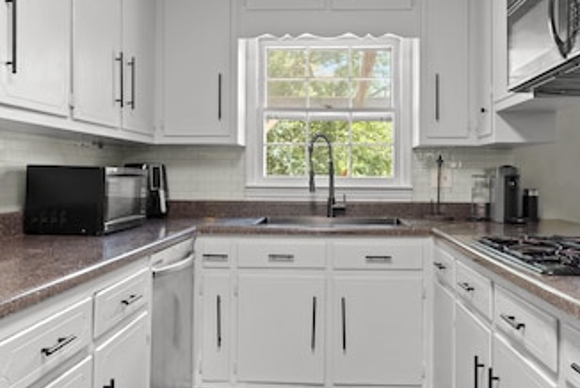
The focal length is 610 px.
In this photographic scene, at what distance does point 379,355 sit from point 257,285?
0.72m

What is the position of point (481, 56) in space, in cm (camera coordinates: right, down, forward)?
(109, -79, 343)

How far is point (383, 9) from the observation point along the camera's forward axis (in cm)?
355

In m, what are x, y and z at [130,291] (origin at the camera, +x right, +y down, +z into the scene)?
(-0.55, 0.34, 2.13)

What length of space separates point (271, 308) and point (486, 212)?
1375 millimetres

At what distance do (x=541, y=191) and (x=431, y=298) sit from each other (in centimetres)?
106

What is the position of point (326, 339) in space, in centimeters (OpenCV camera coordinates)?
(19, 75, 311)

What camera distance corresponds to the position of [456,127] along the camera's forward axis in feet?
11.4

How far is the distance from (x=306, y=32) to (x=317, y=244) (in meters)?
1.31

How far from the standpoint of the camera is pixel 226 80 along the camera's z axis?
11.8 ft

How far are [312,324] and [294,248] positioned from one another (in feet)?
1.33

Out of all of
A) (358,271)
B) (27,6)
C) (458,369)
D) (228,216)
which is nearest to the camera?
(27,6)

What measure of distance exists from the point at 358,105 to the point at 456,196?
2.72ft

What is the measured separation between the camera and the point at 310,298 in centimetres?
311

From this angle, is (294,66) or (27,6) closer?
(27,6)

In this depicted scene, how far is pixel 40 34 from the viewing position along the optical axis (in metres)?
2.22

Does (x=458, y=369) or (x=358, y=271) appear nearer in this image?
(x=458, y=369)

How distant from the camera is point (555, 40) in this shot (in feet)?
6.37

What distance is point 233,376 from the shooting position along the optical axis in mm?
3135

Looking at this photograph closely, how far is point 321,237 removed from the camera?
10.1 feet

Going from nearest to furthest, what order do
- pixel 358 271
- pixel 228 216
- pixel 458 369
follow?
pixel 458 369 < pixel 358 271 < pixel 228 216

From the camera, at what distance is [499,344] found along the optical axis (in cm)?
194

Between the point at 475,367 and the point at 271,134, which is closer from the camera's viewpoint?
the point at 475,367
